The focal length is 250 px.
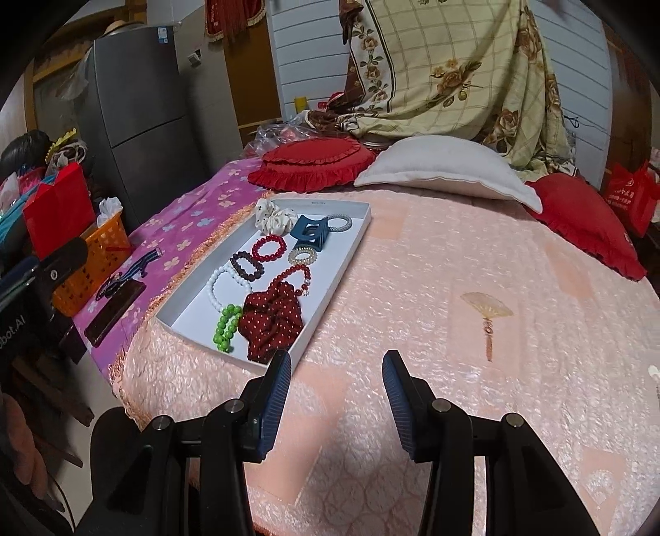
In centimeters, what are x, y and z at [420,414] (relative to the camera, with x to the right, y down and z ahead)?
(2.9, 4.0, 7.2)

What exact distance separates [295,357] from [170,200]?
146.9 cm

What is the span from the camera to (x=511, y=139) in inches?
27.35

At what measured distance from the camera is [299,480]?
169 millimetres

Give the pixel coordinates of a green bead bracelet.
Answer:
(226,322)

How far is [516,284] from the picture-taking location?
11.77 inches

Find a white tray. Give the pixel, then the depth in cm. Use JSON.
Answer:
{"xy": [342, 264], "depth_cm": 32.1}

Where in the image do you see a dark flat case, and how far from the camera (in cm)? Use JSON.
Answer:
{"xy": [115, 313], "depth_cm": 33.5}

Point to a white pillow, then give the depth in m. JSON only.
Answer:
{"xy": [446, 173], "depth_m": 0.451}

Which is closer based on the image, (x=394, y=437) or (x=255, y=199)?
(x=394, y=437)

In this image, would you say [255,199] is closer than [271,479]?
No

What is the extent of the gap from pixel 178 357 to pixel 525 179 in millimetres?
1138

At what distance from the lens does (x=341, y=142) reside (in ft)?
1.986

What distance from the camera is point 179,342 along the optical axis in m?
0.285

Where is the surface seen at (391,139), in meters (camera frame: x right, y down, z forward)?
(0.221, -0.573, 0.811)

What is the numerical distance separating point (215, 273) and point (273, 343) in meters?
0.192

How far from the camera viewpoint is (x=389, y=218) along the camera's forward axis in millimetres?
447

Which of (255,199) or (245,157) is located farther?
(245,157)

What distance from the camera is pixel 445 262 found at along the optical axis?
34.6 cm

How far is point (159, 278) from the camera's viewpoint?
0.407 metres

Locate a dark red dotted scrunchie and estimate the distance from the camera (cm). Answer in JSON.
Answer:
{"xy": [272, 317], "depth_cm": 26.9}

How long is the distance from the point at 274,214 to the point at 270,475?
1.352 feet

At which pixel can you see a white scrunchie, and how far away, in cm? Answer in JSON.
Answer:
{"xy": [274, 217], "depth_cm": 42.6}
